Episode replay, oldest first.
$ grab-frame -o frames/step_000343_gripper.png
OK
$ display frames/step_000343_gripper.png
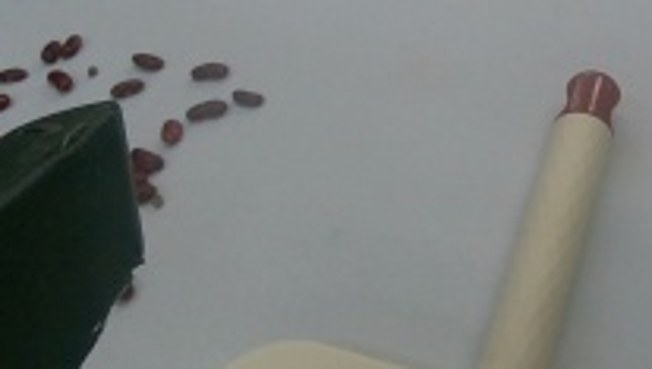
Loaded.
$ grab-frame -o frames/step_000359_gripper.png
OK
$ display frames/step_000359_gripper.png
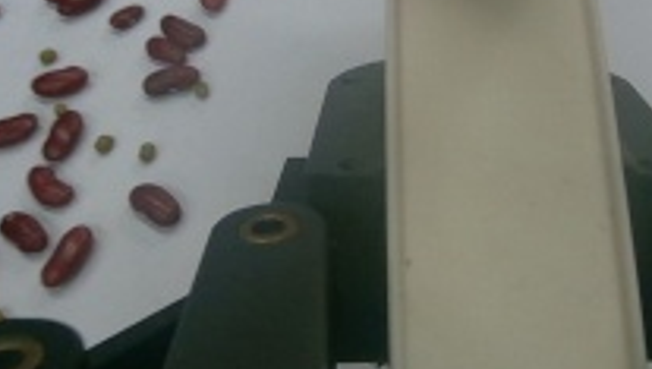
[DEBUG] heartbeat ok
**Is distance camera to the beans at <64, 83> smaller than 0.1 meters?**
No

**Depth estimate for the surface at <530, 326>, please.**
About 0.070 meters.

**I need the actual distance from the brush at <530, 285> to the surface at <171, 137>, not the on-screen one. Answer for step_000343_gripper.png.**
About 0.168 meters, straight-line.

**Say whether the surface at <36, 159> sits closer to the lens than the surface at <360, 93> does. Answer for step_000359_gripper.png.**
No

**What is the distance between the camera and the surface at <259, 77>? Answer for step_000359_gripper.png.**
I'd say 0.214 meters.

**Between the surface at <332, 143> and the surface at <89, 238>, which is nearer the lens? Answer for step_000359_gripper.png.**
The surface at <332, 143> is nearer.

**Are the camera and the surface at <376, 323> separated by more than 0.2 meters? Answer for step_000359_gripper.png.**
No

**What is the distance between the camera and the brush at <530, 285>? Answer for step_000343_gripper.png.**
Around 0.213 meters.

